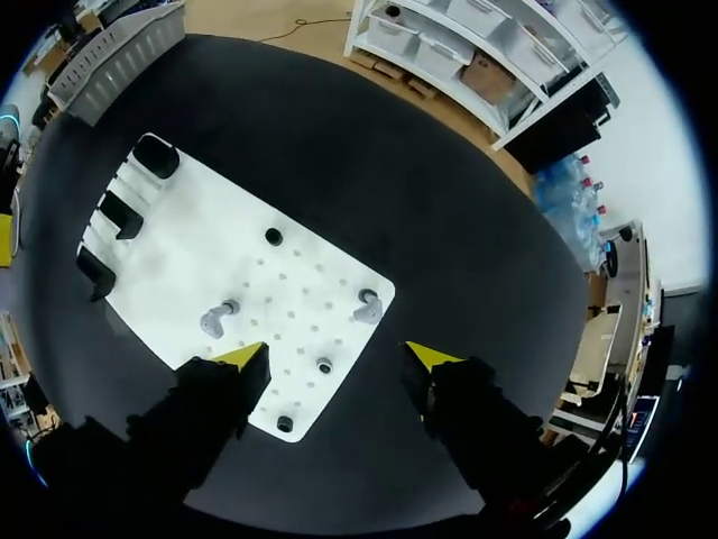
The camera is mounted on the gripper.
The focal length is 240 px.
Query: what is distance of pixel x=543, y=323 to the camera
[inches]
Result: about 8.4 in
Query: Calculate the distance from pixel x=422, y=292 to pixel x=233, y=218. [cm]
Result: about 16.1 cm
